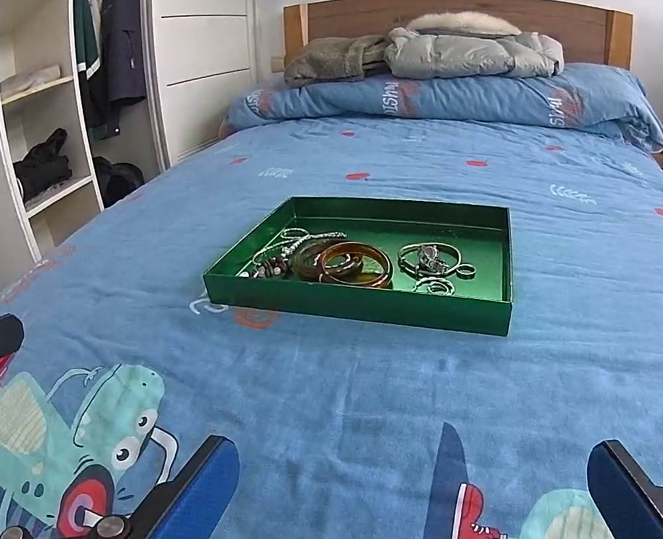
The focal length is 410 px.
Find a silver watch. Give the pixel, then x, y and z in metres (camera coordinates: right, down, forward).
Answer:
(431, 259), at (0.103, -0.011, 0.417)

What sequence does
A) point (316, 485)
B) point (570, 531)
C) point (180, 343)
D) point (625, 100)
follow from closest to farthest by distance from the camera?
1. point (570, 531)
2. point (316, 485)
3. point (180, 343)
4. point (625, 100)

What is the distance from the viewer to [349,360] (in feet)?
1.05

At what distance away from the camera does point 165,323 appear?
0.41m

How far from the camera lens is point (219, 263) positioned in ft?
1.42

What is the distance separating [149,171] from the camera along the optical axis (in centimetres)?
160.6

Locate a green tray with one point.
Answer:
(498, 239)

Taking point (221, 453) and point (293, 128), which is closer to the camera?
point (221, 453)

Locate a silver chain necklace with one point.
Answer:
(298, 239)

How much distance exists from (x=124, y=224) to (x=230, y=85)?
1.36 meters

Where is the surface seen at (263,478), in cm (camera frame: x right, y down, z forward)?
(-4.9, 13.3, 24.2)

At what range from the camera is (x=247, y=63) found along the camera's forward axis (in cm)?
191.1

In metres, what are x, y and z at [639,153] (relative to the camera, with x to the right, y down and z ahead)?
(0.910, -0.395, 0.966)

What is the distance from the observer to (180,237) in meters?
0.60

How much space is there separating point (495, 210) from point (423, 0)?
1.50 meters

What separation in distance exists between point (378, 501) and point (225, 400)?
0.490ft

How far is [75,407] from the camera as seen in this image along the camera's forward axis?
1.060 feet

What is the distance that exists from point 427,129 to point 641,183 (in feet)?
1.99

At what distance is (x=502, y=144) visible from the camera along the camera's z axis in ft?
3.05

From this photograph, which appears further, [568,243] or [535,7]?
[535,7]
